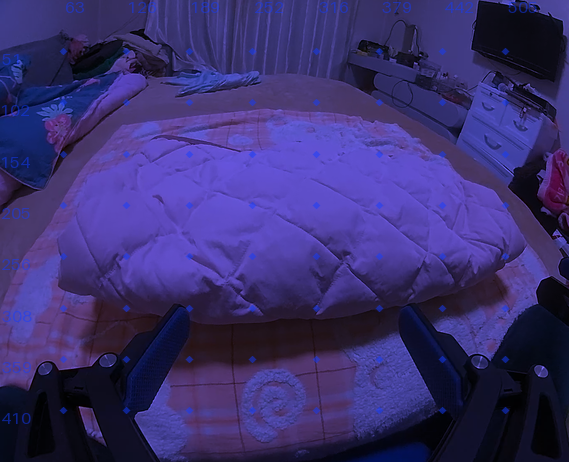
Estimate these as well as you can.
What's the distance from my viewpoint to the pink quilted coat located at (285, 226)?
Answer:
8.4in
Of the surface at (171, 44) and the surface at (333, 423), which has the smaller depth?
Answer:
the surface at (333, 423)
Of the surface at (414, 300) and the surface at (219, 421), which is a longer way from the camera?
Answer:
the surface at (414, 300)
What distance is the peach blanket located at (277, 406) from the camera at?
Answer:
8.0in
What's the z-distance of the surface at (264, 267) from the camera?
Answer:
7.6in
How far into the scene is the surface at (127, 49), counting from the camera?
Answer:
57.0in
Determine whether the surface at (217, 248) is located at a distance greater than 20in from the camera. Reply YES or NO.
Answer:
NO
